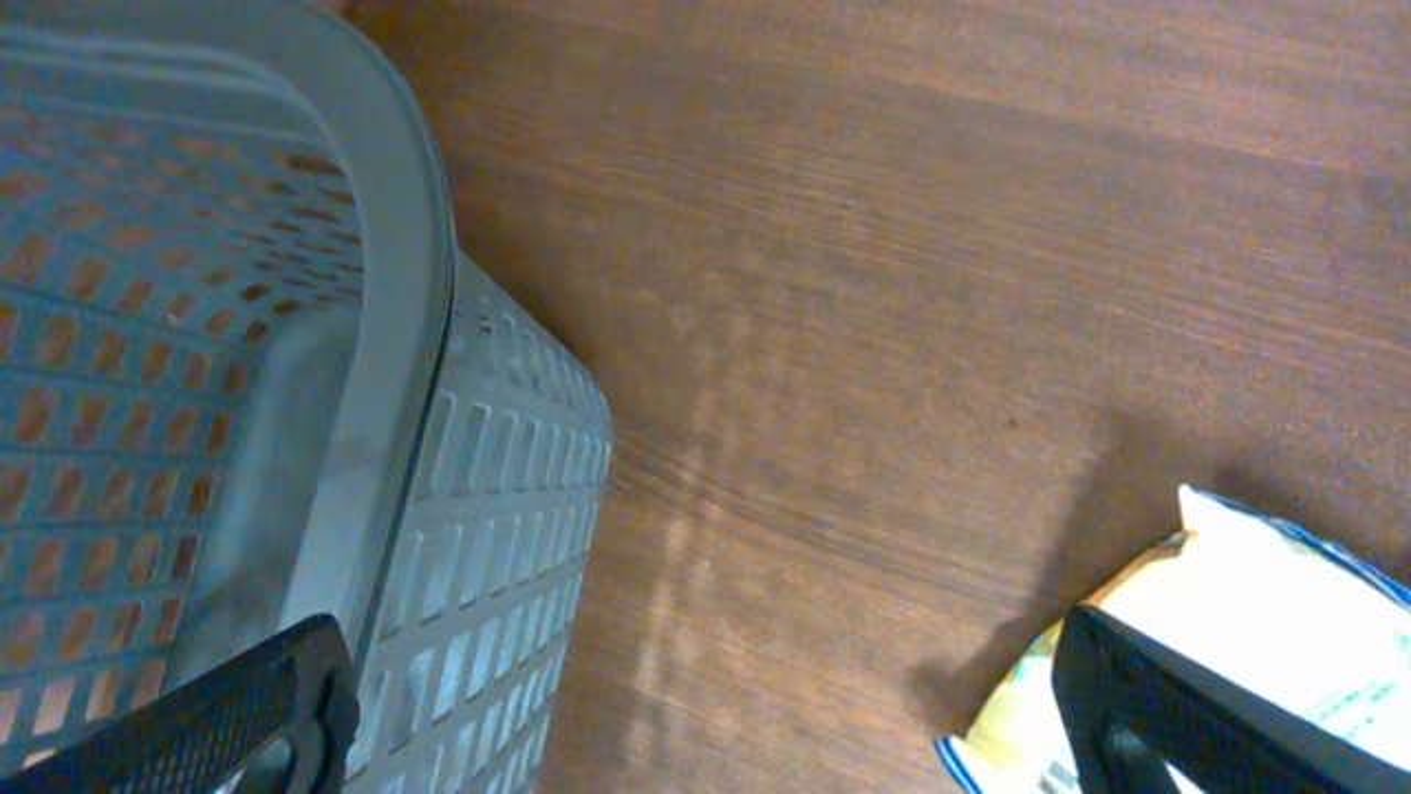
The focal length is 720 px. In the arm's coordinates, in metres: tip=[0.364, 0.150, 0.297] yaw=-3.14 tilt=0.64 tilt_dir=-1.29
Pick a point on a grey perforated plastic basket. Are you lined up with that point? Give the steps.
Grey perforated plastic basket: at (256, 327)
Where the gripper would land if lowered straight down: (818, 547)
Gap right in the image: about -0.329 m
Gap up in the image: about 0.124 m
Image right, in the arm's axes = (cos(yaw), sin(yaw)) = (cos(-3.14), sin(-3.14)) = (-1.000, -0.002)
Image up, in the arm's axes = (-sin(yaw), cos(yaw)) = (0.002, -1.000)
Move = gap right * image right + gap up * image up = -0.329 * (-1.000, -0.002) + 0.124 * (0.002, -1.000) = (0.329, -0.123) m
Target = tip + move = (0.364, 0.150) + (0.329, -0.123) = (0.693, 0.027) m
Distance to move = sqrt(0.329^2 + (-0.123)^2) = 0.351 m
Lined up (within 0.02 m)? 0.351 >= 0.02, so no
